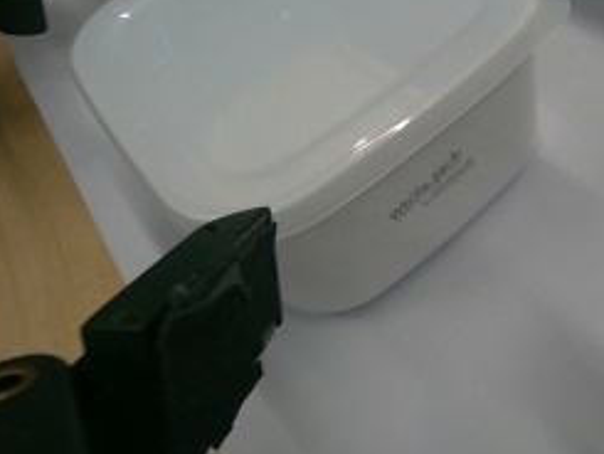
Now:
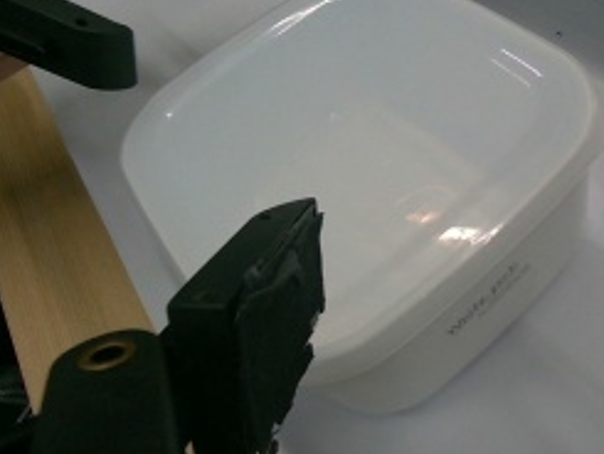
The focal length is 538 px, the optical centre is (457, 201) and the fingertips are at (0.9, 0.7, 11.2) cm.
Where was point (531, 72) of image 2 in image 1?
out of view
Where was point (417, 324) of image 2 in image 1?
[354, 185]
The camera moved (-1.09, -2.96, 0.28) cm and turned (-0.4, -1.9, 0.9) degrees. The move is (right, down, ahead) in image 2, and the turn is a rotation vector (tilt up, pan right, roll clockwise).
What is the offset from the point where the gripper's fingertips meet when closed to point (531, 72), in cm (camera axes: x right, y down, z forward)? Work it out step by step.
In image 1: out of view, so can't triangulate
Depth by eye ≈ 14.1 cm
Right of the camera = (x - centre x) * depth / focal length = (531 - 457) * 14.1 / 538 = 1.9 cm
Down from the camera = (y - centre y) * depth / focal length = (72 - 201) * 14.1 / 538 = -3.4 cm
Offset = (right, down, depth) - fingertips = (1.9, -3.4, 14.1) - (0.9, 0.7, 11.2) = (1.0, -4.1, 2.9) cm
Between the fingers? no
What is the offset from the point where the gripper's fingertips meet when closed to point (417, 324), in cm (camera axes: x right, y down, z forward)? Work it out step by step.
In image 1: (354, 185)
Lens distortion: small
Without the rotation = (354, 185) rotated by (0.4, 1.9, -0.9) degrees = (372, 183)
Shift in y = 183 - 324 = -141 px
Pixels from centre = 183 - 201 = -18 px
Depth = (focal length * move down - pixels from centre * move ahead) / shift = (538 * (-2.96) - (-18) * 0.28) / (-141) = (-1592.48 - (-5.04)) / (-141) = -1587.44 / (-141) = 11.3 cm
Right of the camera = (x - centre x) * depth / focal length = (417 - 457) * 11.3 / 538 = -0.8 cm
Down from the camera = (y - centre y) * depth / focal length = (324 - 201) * 11.3 / 538 = 2.6 cm
Offset = (right, down, depth) - fingertips = (-0.8, 2.6, 11.3) - (0.9, 0.7, 11.2) = (-1.7, 1.9, 0.1) cm
Between the fingers? no
